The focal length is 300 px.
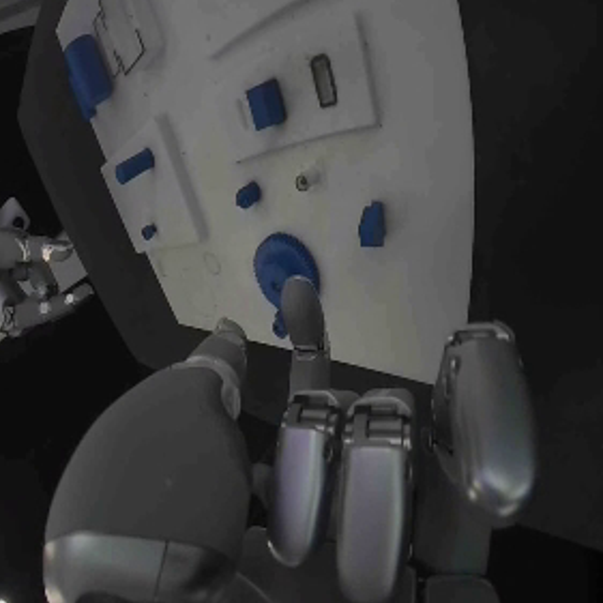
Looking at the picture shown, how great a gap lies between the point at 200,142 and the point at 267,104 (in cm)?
9.7

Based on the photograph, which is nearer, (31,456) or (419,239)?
(419,239)

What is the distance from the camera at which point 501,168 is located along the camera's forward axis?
5.56 inches

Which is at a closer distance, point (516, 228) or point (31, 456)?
point (516, 228)

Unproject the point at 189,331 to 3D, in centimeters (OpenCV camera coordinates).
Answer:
(-16.1, 3.2, 40.3)

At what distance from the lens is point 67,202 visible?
18.35 inches

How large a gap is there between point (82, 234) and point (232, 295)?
1.408 feet

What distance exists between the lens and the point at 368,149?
172 mm

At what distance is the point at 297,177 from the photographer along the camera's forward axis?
0.618ft

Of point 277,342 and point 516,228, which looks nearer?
point 516,228

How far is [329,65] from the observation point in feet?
0.492

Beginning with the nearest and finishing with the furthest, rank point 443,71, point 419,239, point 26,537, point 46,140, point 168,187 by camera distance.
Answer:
point 443,71 → point 419,239 → point 168,187 → point 46,140 → point 26,537

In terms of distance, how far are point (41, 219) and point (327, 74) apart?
155.7cm

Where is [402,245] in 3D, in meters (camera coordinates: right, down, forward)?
(0.066, -0.030, 0.189)

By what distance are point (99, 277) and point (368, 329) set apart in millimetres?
579

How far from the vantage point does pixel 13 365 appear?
865 mm

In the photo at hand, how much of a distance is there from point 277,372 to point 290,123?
215 millimetres

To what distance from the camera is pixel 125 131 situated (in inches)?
10.81

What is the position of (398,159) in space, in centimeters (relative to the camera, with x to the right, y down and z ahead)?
(5.7, -6.8, 16.5)

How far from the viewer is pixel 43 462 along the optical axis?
839 millimetres

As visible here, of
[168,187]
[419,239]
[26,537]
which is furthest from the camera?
[26,537]

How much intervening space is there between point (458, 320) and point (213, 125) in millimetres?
217

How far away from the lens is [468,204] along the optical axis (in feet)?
0.508
